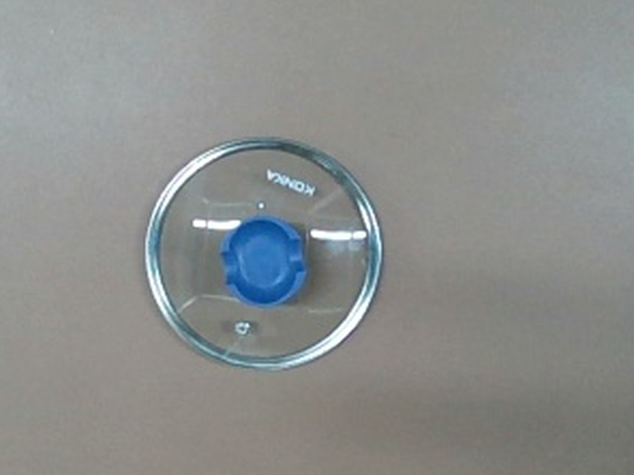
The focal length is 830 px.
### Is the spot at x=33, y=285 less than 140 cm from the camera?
yes

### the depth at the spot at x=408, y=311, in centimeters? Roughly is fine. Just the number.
63

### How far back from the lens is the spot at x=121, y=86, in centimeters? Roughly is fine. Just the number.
60

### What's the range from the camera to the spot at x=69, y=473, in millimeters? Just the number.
621

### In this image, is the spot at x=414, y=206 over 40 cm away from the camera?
yes

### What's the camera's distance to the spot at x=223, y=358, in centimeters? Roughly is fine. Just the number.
62

